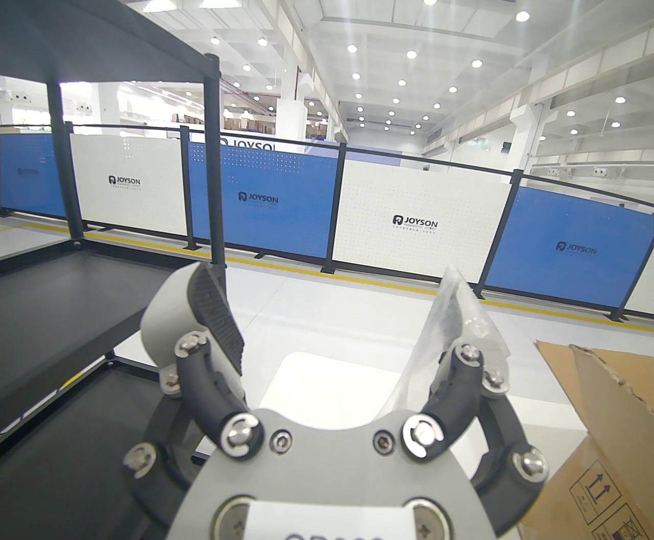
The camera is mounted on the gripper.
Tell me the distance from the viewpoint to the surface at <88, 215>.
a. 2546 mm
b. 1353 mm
a
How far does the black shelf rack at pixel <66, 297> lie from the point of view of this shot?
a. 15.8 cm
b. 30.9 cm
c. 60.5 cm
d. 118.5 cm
b
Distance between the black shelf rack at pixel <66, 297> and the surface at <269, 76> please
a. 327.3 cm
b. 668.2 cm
b
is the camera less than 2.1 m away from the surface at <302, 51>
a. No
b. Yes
a
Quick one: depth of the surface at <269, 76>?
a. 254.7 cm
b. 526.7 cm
b
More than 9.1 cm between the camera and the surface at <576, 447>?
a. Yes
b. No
a
